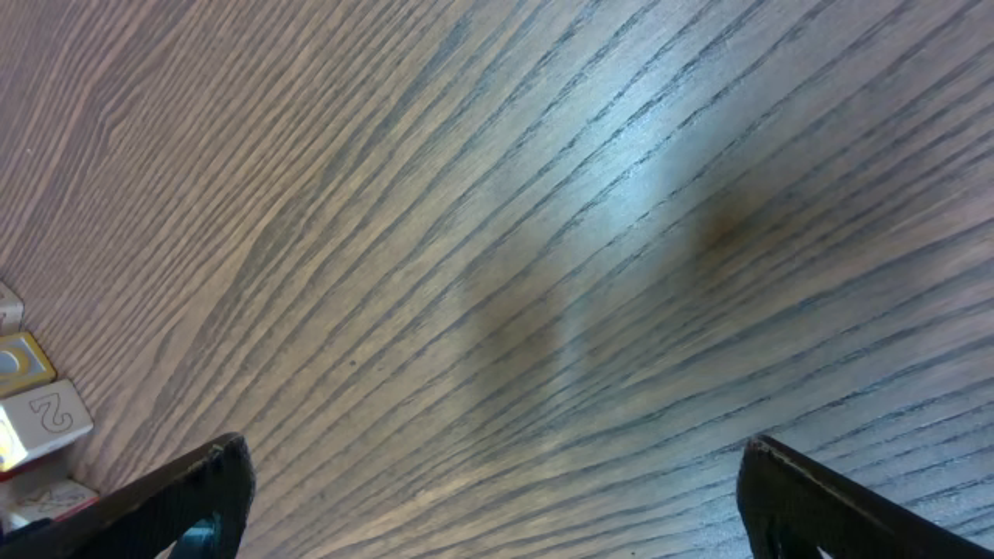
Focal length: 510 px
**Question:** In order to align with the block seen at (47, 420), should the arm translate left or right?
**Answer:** That's left.

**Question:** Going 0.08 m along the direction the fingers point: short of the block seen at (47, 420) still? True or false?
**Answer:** true

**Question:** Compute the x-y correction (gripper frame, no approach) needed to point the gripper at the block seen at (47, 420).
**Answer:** It's 0.224 m left and 0.098 m down.

